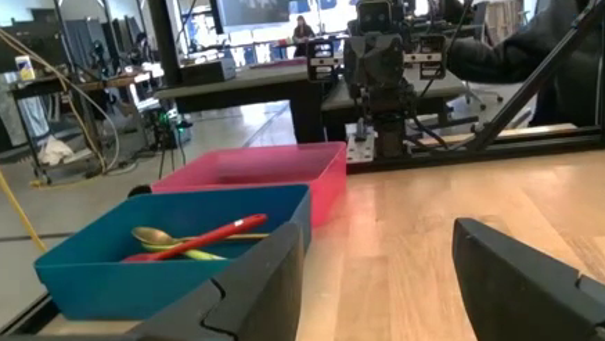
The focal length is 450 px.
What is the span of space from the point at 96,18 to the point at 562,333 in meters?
5.319

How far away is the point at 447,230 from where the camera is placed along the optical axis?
51.7 centimetres

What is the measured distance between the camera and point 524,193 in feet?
1.889

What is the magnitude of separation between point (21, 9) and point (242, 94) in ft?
17.495

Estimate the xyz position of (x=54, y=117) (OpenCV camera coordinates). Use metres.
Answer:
(-2.270, -0.493, 4.254)

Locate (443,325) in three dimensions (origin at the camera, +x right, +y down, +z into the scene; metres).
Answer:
(0.117, 0.127, 0.366)

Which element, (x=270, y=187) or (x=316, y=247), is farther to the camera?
(x=270, y=187)

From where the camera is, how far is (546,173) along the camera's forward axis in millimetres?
623

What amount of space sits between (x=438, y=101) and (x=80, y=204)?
329.1 centimetres

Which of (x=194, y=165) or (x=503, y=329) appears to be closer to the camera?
(x=503, y=329)

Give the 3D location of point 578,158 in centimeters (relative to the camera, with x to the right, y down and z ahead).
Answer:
(42.1, -1.8, 65.4)

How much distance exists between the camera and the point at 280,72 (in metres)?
1.151

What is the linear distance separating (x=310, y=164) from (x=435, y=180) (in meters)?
0.210

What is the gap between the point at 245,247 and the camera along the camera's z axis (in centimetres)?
55.8

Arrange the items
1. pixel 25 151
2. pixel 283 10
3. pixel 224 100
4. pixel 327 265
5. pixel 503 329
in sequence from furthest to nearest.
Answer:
pixel 25 151 → pixel 283 10 → pixel 224 100 → pixel 327 265 → pixel 503 329

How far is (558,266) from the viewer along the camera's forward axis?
0.246 ft

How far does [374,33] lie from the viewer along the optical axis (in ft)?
1.860

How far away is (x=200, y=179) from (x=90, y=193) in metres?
3.402

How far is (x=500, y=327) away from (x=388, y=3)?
0.547m

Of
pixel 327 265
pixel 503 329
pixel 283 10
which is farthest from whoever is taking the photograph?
pixel 283 10

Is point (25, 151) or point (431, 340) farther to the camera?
point (25, 151)

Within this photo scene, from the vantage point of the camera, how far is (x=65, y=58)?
3.994m

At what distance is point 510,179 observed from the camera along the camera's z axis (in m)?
0.628
